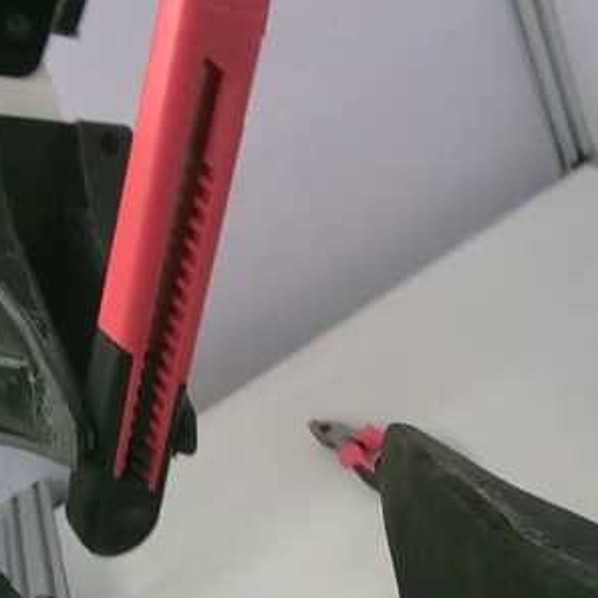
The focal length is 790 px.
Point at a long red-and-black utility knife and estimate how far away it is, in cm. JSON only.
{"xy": [214, 9], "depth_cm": 15.2}
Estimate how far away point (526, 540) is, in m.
0.09
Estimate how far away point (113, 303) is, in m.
0.18
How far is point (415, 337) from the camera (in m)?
0.78
